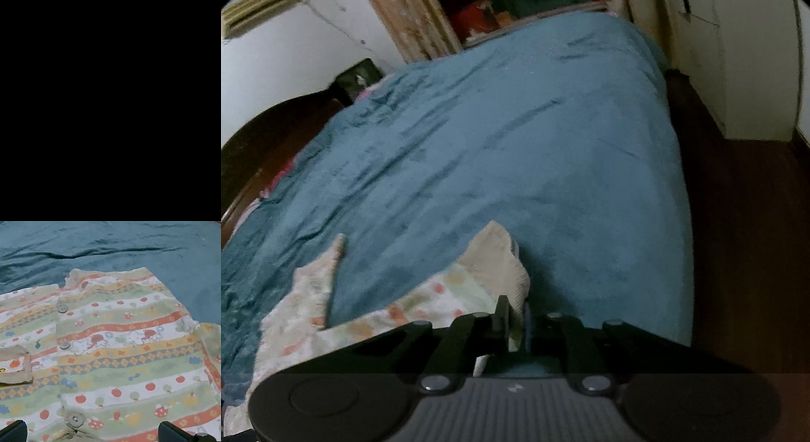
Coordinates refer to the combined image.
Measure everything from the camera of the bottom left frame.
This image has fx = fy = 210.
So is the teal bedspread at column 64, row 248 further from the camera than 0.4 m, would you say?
yes
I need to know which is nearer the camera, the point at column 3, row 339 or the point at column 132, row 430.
point at column 132, row 430
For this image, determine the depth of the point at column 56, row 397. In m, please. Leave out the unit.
0.169
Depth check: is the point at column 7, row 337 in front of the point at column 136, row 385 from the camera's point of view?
no
